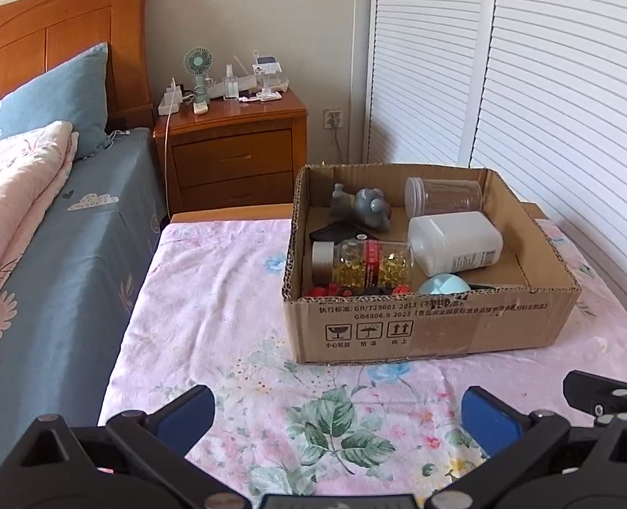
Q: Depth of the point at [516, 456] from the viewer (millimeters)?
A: 65 mm, roughly.
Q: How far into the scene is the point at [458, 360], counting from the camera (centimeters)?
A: 31.3 cm from the camera.
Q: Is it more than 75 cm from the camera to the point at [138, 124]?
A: Yes.
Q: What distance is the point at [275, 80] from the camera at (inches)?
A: 50.8 in or so.
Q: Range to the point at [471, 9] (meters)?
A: About 0.718 m.
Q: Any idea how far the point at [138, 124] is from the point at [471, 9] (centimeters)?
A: 105.0 cm
